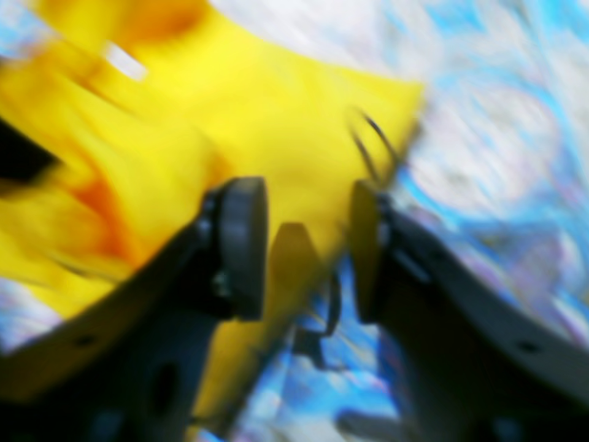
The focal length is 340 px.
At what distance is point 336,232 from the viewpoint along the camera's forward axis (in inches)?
7.10

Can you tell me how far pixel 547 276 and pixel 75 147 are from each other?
0.278m

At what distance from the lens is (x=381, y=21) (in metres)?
0.214

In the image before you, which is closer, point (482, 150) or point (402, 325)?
point (402, 325)

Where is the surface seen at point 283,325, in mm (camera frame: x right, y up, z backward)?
(-6, -59, -189)

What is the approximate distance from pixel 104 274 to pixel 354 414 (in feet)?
0.545

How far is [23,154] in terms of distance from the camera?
0.665 ft

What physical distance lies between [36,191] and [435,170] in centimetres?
24.5

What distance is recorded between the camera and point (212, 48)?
0.212 meters

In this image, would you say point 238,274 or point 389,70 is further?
point 389,70

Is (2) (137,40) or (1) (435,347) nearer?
(1) (435,347)

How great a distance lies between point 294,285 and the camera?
185 millimetres

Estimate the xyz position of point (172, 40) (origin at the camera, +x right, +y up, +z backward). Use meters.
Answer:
(-0.079, 0.117, -0.218)

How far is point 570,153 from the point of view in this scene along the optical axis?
171mm

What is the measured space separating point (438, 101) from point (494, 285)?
107 millimetres

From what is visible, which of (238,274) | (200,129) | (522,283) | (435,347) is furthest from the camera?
(200,129)

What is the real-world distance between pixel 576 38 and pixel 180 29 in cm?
23.4

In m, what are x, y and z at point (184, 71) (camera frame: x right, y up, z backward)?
(-0.070, 0.095, -0.216)

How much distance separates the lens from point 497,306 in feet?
0.200

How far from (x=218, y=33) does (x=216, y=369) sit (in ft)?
0.667

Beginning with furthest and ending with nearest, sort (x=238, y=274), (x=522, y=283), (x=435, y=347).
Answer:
(x=522, y=283), (x=238, y=274), (x=435, y=347)

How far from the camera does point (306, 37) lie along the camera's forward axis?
22.6cm

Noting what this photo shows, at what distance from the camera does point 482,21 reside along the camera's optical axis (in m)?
0.197
